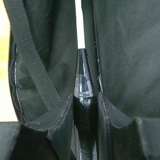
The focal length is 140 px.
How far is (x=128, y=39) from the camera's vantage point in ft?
0.722

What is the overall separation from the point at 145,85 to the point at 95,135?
12.1 cm

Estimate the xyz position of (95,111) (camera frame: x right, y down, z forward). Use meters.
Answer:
(0.014, 0.029, 0.131)

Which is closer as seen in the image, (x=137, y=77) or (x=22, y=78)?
(x=22, y=78)

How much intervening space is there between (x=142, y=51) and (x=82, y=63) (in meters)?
0.119

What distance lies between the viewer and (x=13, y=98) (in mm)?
193

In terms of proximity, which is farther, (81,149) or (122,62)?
(122,62)

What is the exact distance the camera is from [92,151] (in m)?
0.128

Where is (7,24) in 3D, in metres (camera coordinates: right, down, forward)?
(-0.146, -0.112, 0.290)

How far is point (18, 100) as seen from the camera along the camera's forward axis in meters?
0.192

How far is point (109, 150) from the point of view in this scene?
63mm

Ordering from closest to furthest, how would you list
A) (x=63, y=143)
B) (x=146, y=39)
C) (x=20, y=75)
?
(x=63, y=143)
(x=20, y=75)
(x=146, y=39)

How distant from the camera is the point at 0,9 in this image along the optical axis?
296 mm

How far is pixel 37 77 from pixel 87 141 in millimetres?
89

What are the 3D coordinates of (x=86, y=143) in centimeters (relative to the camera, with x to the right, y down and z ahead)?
(0.6, 5.7, 12.8)

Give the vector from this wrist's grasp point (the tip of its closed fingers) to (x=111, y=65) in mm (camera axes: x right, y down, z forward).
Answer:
(50, -40, 78)

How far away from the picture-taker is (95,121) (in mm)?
131

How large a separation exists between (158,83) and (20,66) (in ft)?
0.621

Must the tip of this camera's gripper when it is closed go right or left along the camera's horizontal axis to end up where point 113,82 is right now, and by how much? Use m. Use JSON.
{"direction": "right", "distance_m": 0.054}

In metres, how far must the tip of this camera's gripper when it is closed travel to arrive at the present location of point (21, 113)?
0.094

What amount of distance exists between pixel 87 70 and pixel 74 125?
0.053 m

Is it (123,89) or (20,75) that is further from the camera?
(123,89)

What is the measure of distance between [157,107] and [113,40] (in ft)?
0.400

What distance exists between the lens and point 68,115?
0.322ft

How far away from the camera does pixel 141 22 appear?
21.2 cm

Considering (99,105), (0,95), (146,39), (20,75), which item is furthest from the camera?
(0,95)

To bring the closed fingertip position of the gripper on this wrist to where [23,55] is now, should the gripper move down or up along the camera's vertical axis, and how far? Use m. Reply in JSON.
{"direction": "up", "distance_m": 0.045}
